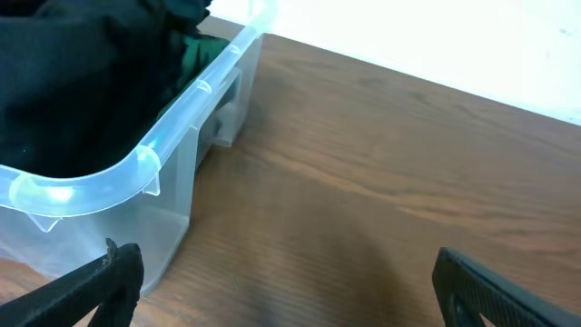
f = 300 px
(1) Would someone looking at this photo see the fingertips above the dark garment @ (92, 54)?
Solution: No
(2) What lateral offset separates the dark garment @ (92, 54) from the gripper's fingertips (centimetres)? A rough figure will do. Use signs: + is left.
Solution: 10
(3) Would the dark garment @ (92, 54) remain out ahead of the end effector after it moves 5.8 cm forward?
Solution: Yes
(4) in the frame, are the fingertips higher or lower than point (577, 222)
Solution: Lower
